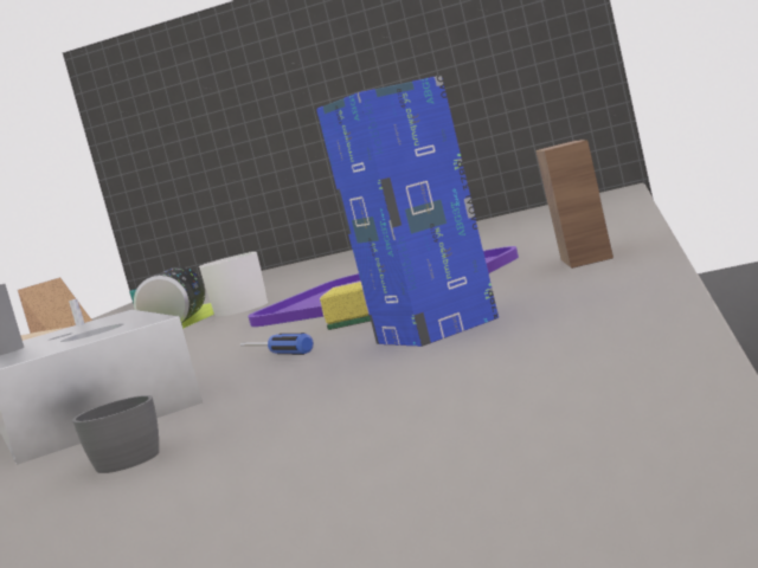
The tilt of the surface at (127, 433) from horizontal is 84°.
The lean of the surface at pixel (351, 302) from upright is 0°.
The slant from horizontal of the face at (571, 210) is 90°.
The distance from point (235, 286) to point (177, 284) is 77 mm.
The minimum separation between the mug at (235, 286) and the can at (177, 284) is 7 mm.
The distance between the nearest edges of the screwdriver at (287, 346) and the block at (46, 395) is 87 mm.
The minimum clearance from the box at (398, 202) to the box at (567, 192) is 172 mm.
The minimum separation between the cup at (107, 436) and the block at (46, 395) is 84 mm.
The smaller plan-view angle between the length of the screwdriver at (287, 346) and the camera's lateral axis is 52°.
